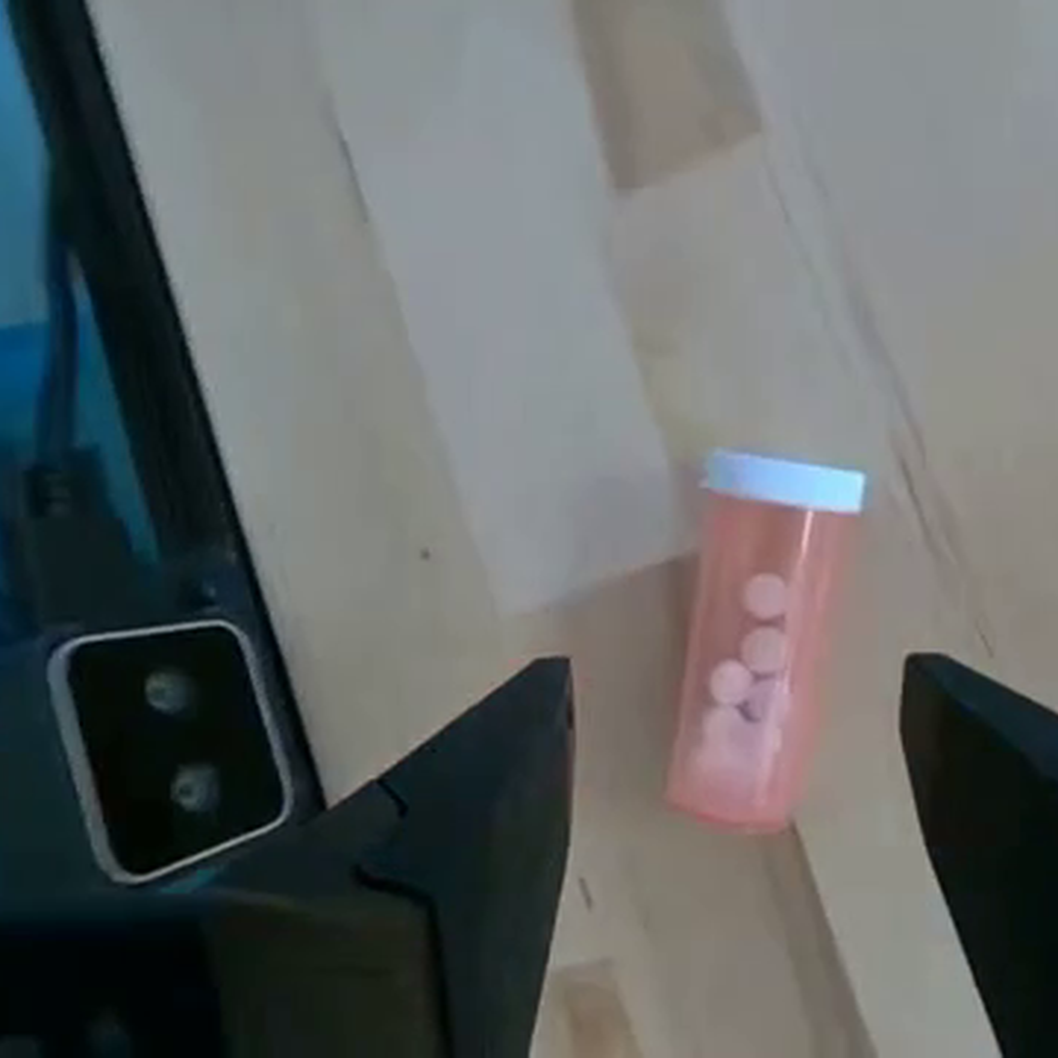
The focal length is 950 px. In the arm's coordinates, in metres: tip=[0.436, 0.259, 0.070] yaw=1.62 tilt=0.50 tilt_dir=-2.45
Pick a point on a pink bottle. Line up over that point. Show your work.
Pink bottle: pixel (753, 653)
Where the gripper would land: (837, 646)
Offset right in the picture ≈ -0.016 m
Offset up in the picture ≈ -0.002 m
Picture right, in the arm's axes = (cos(yaw), sin(yaw)) = (cos(1.62), sin(1.62)) = (-0.049, 0.999)
Picture up, in the arm's axes = (-sin(yaw), cos(yaw)) = (-0.999, -0.049)
Move = offset right × picture right + offset up × picture up = -0.016 × (-0.049, 0.999) + (-0.002) × (-0.999, -0.049) = (0.003, -0.016) m
Goal = tip + move = (0.436, 0.259) + (0.003, -0.016) = (0.439, 0.243) m
Distance to move = √(0.003² + (-0.016)²) = 0.016 m
Already lined up (within 0.02 m)? 0.016 < 0.02, so yes
